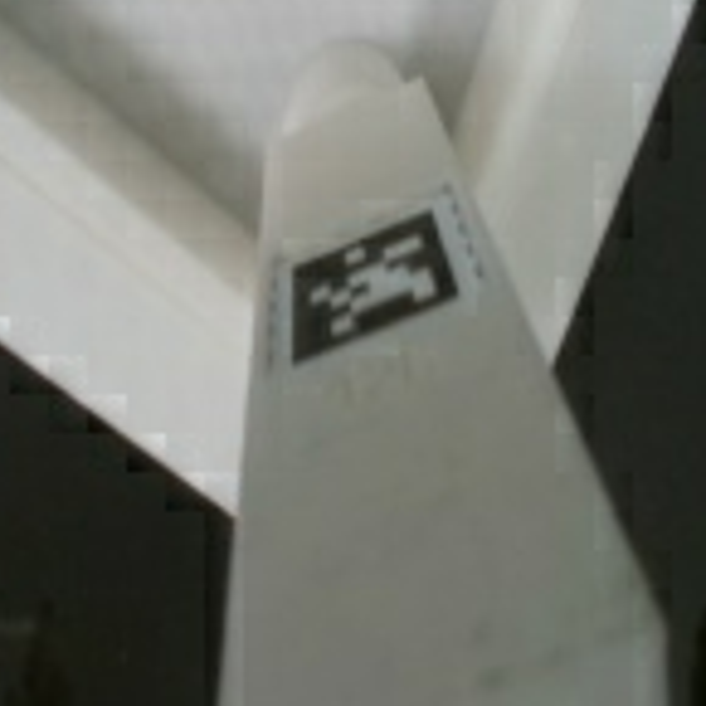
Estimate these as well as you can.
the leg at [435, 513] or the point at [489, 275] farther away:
point at [489, 275]
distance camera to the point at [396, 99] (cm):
14.2
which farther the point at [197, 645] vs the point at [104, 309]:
point at [197, 645]
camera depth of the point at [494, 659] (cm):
5.3
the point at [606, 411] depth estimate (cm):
20.0
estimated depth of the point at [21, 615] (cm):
19.9
